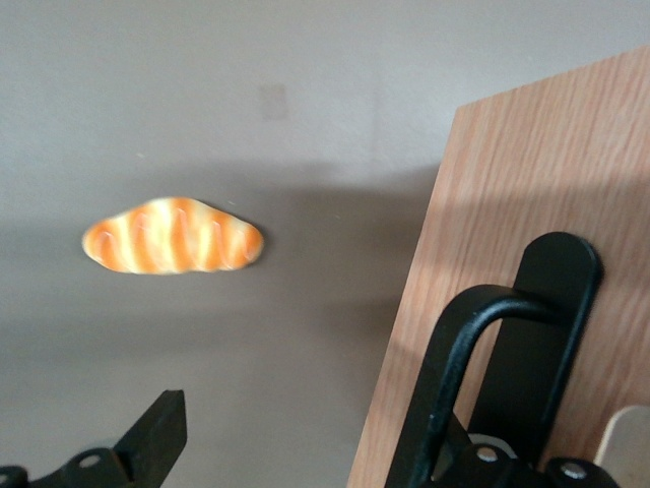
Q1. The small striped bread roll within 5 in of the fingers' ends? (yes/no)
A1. No

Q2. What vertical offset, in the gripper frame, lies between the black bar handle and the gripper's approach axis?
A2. 1.1 in up

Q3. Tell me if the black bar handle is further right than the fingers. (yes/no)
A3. Yes

